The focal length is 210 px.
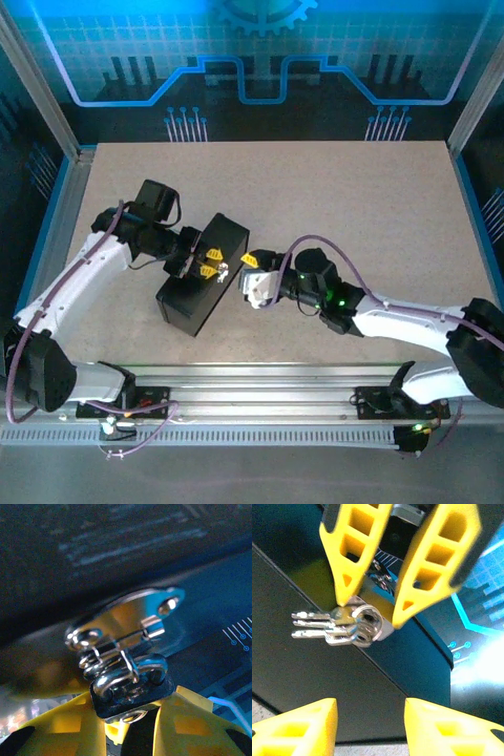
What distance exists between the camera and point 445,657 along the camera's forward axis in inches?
8.12

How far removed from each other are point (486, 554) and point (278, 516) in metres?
0.713

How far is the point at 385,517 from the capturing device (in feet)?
0.281

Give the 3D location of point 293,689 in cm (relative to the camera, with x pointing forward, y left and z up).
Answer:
(17.3, 7.3, -5.1)

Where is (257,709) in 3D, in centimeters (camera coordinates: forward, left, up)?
(21.6, 13.2, -8.7)

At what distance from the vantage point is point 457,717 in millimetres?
71

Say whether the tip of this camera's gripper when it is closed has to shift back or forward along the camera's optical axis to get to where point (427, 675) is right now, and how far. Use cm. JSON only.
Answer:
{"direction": "forward", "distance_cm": 7.2}

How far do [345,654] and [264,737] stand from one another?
6.7cm

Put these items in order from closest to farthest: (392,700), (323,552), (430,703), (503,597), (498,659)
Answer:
(430,703) < (323,552) < (392,700) < (498,659) < (503,597)

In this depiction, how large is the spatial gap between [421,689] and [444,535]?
102 mm

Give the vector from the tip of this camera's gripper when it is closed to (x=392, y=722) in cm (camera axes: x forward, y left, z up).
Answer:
(7.1, -1.5, -3.9)

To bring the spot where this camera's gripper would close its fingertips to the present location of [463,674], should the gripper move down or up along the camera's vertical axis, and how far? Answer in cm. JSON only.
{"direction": "down", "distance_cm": 9.4}

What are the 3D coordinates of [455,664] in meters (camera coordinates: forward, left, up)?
(0.621, -0.232, -0.104)

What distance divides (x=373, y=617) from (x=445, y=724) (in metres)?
0.057

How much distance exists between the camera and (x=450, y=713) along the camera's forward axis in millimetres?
74

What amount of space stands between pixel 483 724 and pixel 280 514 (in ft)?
0.428

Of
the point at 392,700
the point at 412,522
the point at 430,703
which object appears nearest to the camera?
the point at 430,703

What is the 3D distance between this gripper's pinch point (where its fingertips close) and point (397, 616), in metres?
0.046

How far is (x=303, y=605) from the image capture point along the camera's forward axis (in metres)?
0.102

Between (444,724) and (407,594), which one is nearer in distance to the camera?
(444,724)

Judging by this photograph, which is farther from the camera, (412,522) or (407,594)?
(412,522)

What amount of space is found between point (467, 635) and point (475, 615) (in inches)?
2.64

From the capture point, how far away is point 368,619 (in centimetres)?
10.4

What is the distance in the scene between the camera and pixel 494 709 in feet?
1.739

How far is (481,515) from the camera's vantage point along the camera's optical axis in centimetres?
8.3

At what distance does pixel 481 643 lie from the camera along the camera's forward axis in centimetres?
59.8
